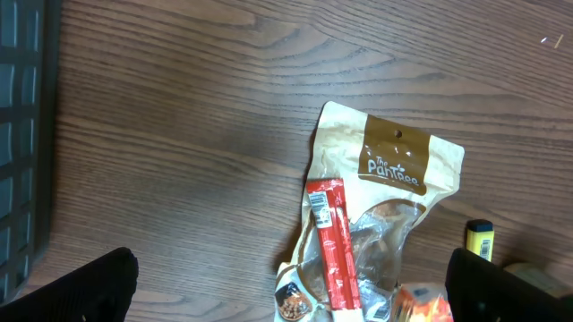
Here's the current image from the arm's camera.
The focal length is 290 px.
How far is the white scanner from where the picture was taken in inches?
Not in this picture
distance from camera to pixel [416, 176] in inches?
~10.8in
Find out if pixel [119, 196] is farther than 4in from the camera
Yes
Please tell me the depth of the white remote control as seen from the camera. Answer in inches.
Can't see any white remote control
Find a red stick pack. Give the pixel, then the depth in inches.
[330, 237], 10.4in
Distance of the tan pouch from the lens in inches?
~10.5in
